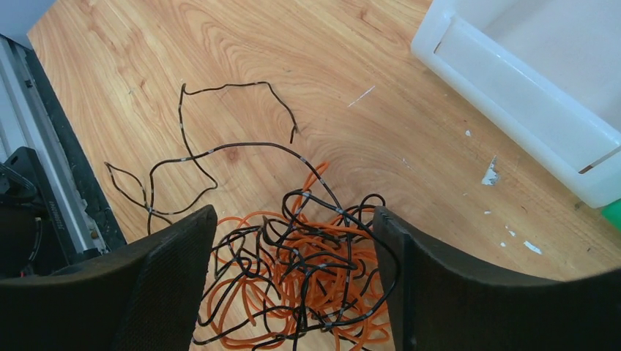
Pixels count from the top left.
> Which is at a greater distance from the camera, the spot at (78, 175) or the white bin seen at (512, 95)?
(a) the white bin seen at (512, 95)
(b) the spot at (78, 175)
b
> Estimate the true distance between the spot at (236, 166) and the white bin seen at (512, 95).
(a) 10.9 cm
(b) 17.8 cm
b
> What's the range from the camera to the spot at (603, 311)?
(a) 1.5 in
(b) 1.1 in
a
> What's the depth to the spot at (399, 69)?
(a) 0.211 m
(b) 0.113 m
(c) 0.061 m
a
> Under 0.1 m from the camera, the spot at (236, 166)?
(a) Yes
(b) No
b
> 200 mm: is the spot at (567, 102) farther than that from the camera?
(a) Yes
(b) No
b
